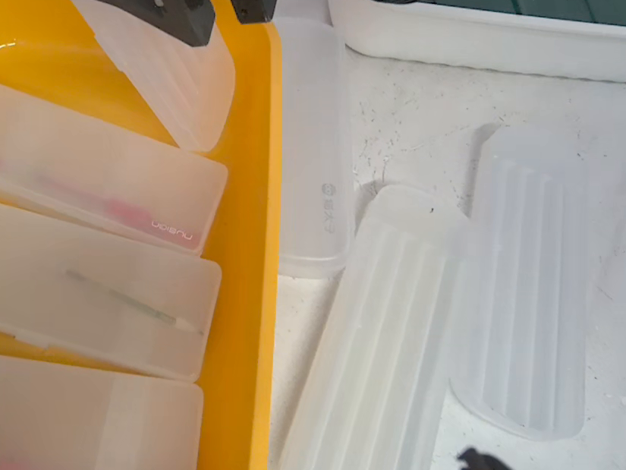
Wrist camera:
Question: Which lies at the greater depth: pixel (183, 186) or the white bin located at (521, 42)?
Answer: The white bin located at (521, 42) lies farther out.

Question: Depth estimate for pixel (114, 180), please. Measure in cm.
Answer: Approximately 32.7 cm.

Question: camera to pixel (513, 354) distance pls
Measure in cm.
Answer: About 37.4 cm.

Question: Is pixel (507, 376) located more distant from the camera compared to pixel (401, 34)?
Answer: no

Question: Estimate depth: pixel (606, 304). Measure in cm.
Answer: Looks like 41.2 cm.

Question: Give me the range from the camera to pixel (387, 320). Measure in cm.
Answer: Roughly 36.0 cm.

